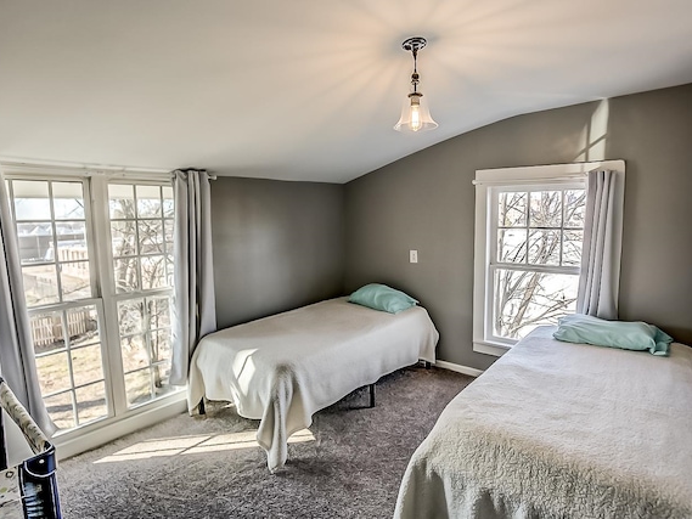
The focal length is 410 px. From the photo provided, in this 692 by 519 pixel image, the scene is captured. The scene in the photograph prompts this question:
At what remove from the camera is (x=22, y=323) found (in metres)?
2.28

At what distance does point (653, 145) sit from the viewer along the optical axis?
2656 millimetres

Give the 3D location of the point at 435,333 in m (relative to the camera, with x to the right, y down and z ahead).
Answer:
(0.84, 0.69, 3.80)

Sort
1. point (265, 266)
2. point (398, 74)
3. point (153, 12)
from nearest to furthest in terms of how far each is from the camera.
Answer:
point (153, 12)
point (398, 74)
point (265, 266)

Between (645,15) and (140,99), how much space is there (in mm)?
2236

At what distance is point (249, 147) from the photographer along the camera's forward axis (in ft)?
9.32

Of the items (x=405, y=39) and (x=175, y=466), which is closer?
(x=405, y=39)

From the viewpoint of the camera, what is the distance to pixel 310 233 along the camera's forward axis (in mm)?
4088

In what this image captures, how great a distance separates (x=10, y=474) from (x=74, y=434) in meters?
1.92

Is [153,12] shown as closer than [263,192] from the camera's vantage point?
Yes

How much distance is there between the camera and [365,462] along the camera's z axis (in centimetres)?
248

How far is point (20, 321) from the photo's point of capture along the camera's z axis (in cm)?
227

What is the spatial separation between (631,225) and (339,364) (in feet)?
7.25

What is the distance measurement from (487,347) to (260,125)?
257 centimetres

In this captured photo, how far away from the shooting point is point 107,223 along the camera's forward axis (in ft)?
9.00

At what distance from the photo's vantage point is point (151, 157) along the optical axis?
2.68 m

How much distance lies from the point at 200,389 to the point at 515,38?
2.98 m

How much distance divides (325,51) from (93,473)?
8.75 feet

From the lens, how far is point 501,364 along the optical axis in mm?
2268

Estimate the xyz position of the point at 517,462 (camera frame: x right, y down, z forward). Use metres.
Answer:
(0.63, 0.74, 1.49)

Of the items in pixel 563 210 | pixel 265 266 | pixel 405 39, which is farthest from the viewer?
pixel 265 266

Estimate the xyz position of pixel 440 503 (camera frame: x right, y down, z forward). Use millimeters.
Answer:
(384, 989, 1655)

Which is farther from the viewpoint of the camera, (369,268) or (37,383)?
(369,268)
